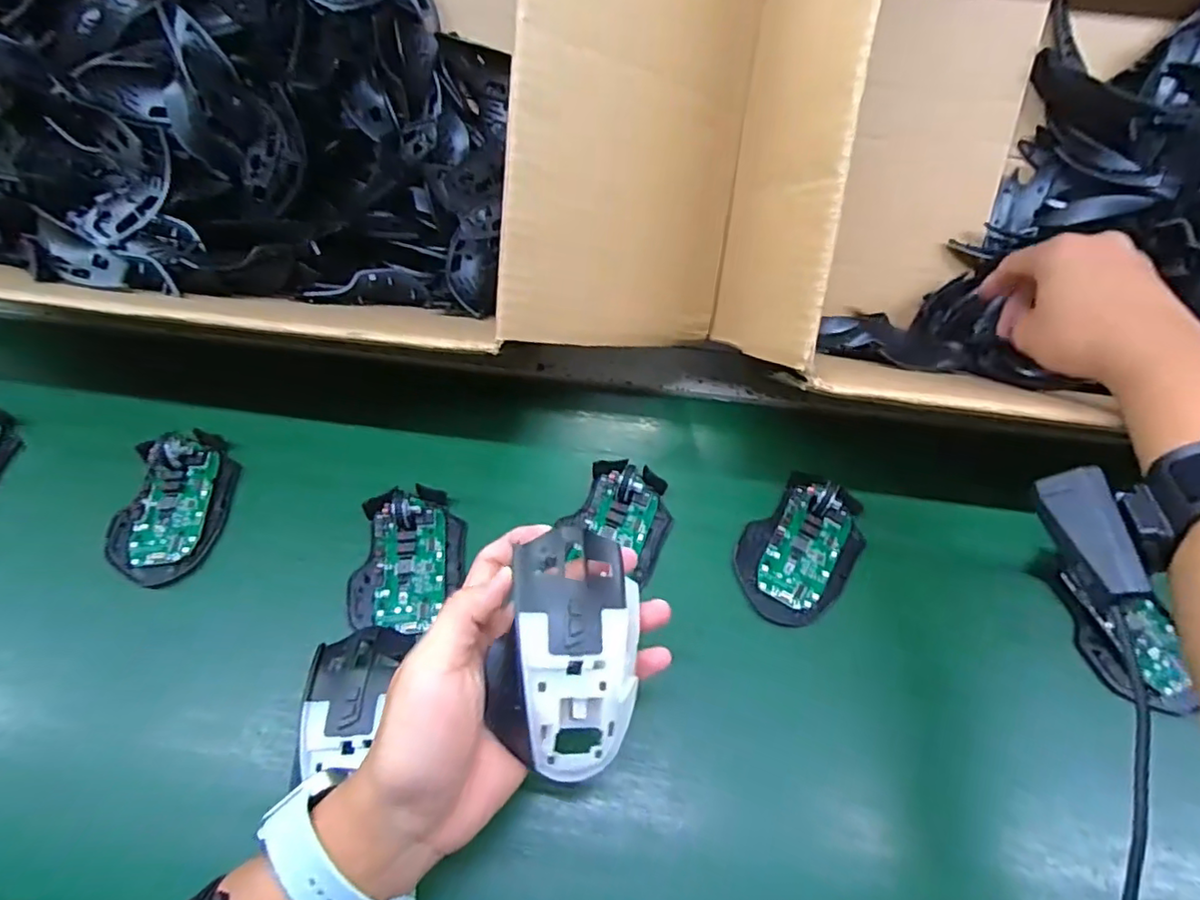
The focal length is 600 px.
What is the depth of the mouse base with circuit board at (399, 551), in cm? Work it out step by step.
Edges: (418, 484), (417, 635)
Real size ≈ 10.4 cm
Size in the image = √((418 − 417)² + (635 − 484)²) = 151 px
Depth = focal length × real size / size in the image = 600 × 10.4 / 151 = 41.3 cm
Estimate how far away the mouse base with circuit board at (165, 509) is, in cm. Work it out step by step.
Edges: (200, 430), (145, 588)
Real size ≈ 12.0 cm
Size in the image = √((200 − 145)² + (588 − 430)²) = 167 px
Depth = focal length × real size / size in the image = 600 × 12.0 / 167 = 43.1 cm
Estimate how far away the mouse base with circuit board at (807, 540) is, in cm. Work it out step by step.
Edges: (853, 496), (753, 609)
Real size ≈ 10.7 cm
Size in the image = √((853 − 753)² + (609 − 496)²) = 151 px
Depth = focal length × real size / size in the image = 600 × 10.7 / 151 = 42.5 cm
